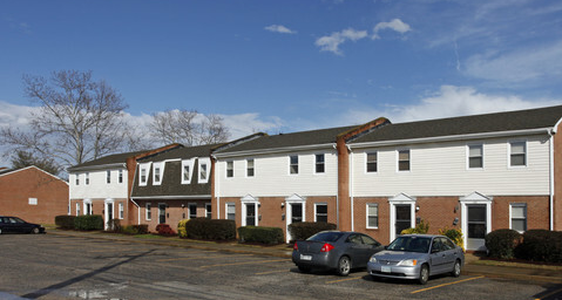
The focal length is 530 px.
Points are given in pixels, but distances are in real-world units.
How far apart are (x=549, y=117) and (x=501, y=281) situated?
403 inches

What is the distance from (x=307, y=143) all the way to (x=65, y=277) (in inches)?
681

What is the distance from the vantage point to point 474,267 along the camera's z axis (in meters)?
19.6

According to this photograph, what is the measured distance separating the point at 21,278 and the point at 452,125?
2037 cm

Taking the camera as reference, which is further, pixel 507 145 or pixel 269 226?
pixel 269 226

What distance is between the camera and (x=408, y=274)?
14800mm

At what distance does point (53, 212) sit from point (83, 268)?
54199 mm

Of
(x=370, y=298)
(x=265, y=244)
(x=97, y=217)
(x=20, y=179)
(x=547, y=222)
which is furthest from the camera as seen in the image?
(x=20, y=179)

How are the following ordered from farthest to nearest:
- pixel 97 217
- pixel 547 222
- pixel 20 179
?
pixel 20 179 > pixel 97 217 > pixel 547 222

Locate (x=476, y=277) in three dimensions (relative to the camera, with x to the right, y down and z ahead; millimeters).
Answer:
(6463, 4202, 17491)

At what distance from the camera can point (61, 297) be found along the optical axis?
12.2 metres

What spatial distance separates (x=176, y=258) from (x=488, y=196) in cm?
1373

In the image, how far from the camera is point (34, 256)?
2211cm

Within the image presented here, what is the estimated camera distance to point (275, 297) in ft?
41.9

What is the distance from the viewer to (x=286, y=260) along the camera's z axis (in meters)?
22.5

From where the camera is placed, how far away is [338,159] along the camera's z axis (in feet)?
92.8

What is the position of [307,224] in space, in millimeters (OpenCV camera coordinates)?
(1389, 3842, 27315)

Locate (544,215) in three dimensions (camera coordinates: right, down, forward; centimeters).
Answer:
(1081, 267, 2178)

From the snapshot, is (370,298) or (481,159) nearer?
(370,298)

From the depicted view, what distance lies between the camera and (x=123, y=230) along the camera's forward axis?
41539mm

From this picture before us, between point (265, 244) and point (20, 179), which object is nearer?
point (265, 244)

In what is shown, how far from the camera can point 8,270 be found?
17.1 metres

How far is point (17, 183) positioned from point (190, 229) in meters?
40.2
